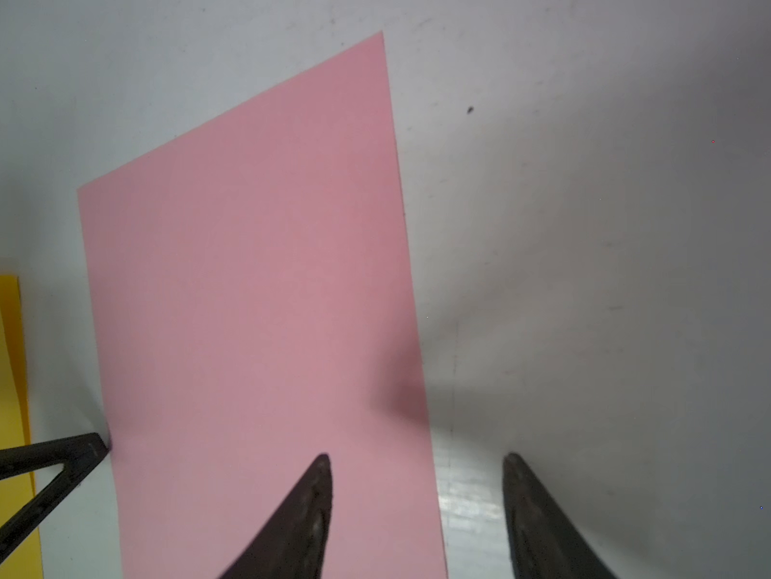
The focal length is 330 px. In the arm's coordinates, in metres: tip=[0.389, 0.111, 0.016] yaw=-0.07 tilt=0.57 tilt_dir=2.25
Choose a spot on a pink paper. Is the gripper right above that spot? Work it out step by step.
Pink paper: at (246, 246)
Where the gripper would land: (431, 447)
Error right in the picture ≈ -0.083 m
Error up in the picture ≈ 0.063 m
Picture right, in the arm's axes = (cos(yaw), sin(yaw)) = (cos(-0.07), sin(-0.07)) = (0.998, -0.070)
Picture up, in the arm's axes = (-sin(yaw), cos(yaw)) = (0.070, 0.998)
Move = error right · picture right + error up · picture up = -0.083 · (0.998, -0.070) + 0.063 · (0.070, 0.998) = (-0.078, 0.069) m
New position = tip + move = (0.389, 0.111) + (-0.078, 0.069) = (0.311, 0.180) m
Distance to move = √((-0.078)² + 0.069²) = 0.104 m
Lined up (within 0.02 m)? 0.104 ≥ 0.02, so no
